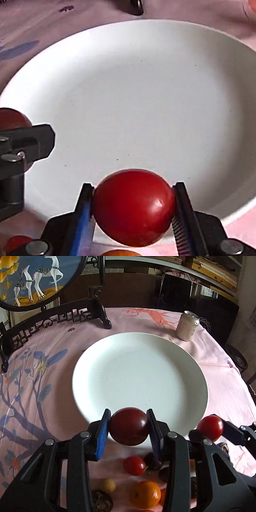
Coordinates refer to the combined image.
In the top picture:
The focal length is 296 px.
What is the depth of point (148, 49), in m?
0.322
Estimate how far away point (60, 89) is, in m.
0.293
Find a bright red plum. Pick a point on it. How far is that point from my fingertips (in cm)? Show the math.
Where the fingertips would meet: at (138, 199), depth ≈ 12.9 cm
Bright red plum: at (133, 207), depth ≈ 10.1 cm
Forward = object depth − fingertip depth = 10.1 − 12.9 = -2.8 cm
Right of the fingertips ≈ -0.2 cm
Down from the fingertips ≈ -0.5 cm
Straight-line distance = √(forward² + right² + down²) = √((-2.8)² + (-0.2)² + (-0.5)²) = 2.9 cm
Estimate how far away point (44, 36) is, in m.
0.388
